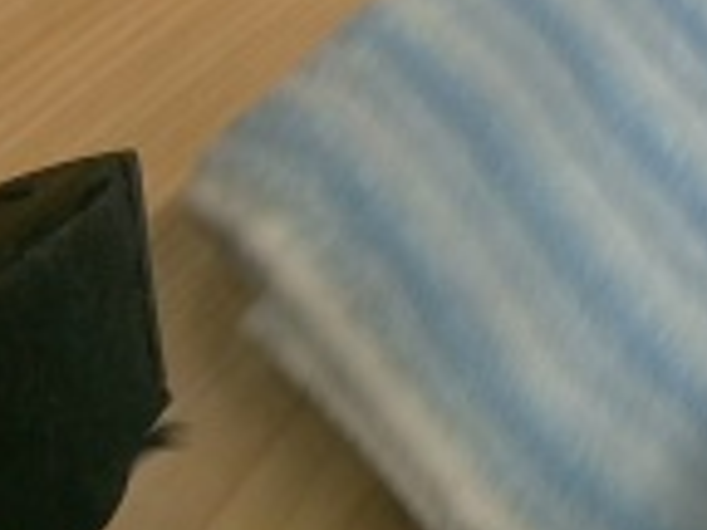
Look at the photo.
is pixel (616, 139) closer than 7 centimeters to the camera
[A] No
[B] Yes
A
